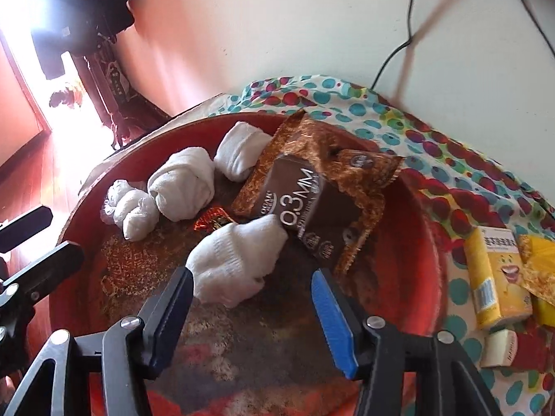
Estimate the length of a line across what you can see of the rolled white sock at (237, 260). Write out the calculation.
Physical size: about 5.0 cm
Edge pixels: (218, 228), (257, 292)
Size in the image = sqrt((257 - 218)^2 + (292 - 228)^2) = 75 px
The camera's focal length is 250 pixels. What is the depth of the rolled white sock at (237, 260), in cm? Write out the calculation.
Distance = focal length * physical size / size in the image = 250 * 5.0 / 75 = 16.7 cm
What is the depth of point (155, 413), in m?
0.13
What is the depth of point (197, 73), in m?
0.80
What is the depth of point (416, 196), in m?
0.17
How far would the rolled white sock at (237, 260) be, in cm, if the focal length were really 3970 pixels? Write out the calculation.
Distance = focal length * physical size / size in the image = 3970 * 5.0 / 75 = 264.7 cm
